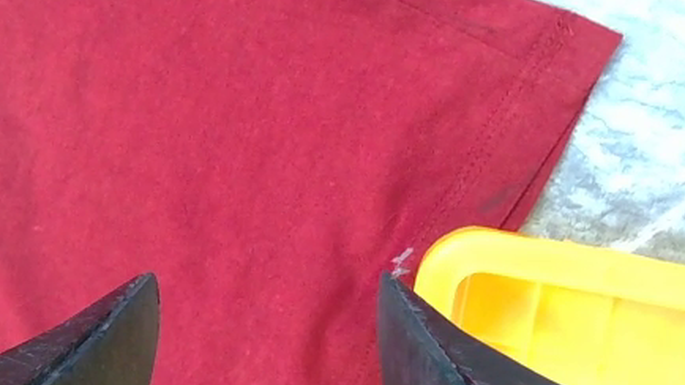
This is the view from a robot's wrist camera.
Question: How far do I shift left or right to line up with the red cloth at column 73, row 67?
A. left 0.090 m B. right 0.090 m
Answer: A

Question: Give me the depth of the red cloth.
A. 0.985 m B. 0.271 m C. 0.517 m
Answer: B

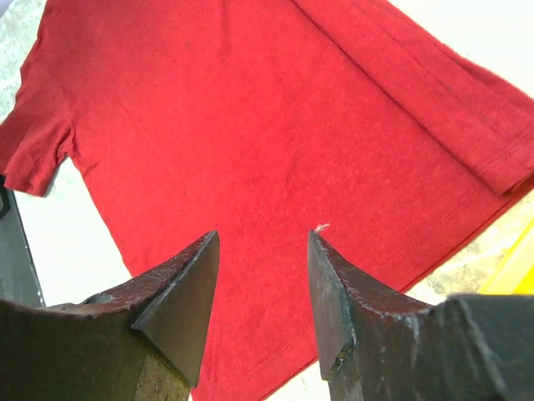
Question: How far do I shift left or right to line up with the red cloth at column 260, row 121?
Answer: Left 0.010 m.

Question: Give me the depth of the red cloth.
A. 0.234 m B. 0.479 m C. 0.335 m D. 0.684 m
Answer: C

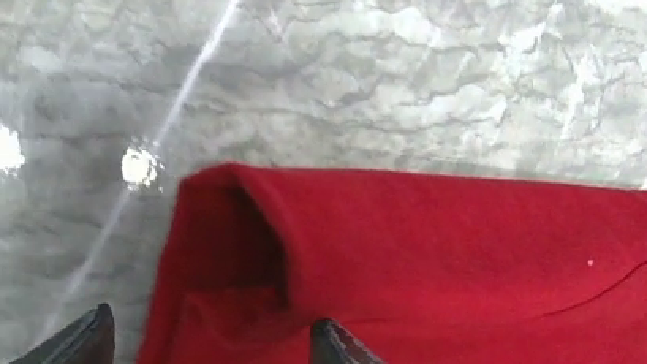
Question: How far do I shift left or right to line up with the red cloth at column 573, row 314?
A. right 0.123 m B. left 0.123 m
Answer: A

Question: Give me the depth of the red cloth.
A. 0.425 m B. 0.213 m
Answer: B

